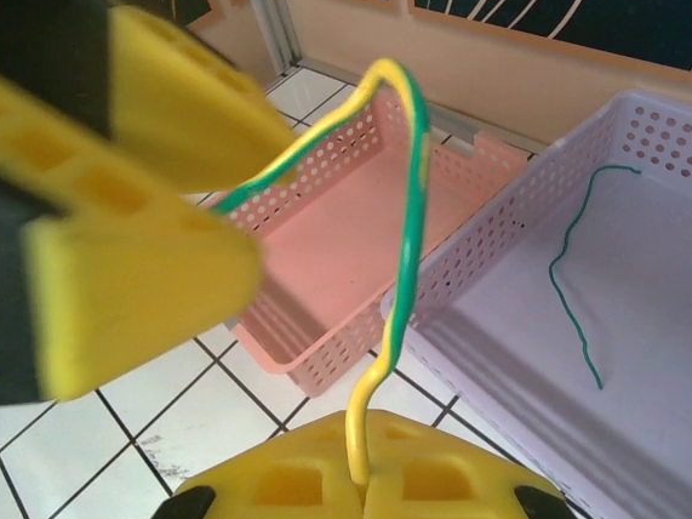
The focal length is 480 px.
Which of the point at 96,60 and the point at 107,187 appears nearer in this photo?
the point at 107,187

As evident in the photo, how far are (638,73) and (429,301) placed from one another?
11.47 inches

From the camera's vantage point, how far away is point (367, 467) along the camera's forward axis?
68 millimetres

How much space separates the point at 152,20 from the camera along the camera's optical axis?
0.134 metres

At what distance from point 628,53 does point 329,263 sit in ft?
1.136

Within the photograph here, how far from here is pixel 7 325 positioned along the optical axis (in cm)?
6.8

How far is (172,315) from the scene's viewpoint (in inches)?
3.22

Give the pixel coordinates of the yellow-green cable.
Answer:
(417, 206)

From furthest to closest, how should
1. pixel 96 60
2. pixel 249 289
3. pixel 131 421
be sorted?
pixel 131 421 > pixel 96 60 > pixel 249 289

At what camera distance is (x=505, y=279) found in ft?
1.471

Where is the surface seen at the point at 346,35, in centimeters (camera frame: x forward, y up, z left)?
(69.5, 32.6, 0.0)

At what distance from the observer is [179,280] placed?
79 millimetres

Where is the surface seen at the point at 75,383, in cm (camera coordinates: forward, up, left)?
(7.5, -2.0, 4.3)

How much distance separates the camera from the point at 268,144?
14.2 centimetres

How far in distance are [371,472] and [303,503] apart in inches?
0.50

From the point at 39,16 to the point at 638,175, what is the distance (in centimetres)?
52.6

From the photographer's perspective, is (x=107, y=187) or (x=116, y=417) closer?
(x=107, y=187)

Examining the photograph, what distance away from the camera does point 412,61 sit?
0.637m
